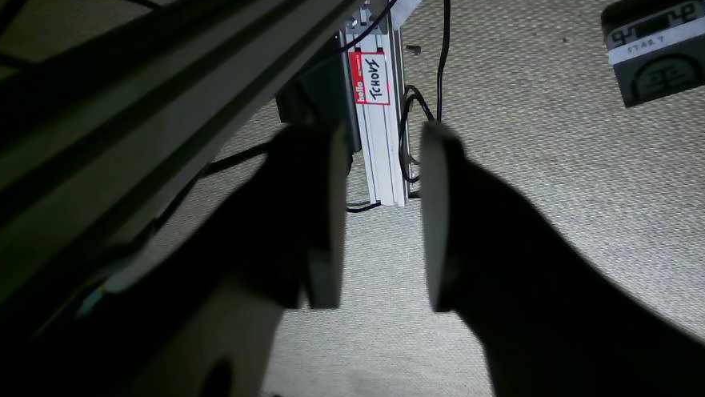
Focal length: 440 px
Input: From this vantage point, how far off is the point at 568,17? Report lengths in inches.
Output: 19.2 inches
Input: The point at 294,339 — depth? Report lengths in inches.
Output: 49.1 inches
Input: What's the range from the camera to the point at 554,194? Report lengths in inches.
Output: 25.9 inches
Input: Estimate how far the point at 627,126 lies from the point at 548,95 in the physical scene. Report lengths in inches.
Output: 4.4 inches
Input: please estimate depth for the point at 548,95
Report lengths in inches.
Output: 22.0 inches
